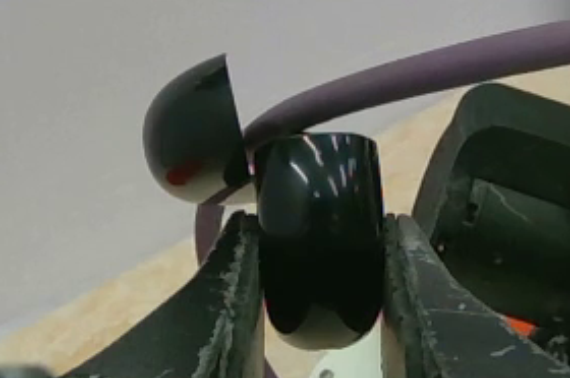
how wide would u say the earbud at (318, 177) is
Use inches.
0.7
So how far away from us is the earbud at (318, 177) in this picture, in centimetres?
12.2
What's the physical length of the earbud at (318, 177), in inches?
1.3
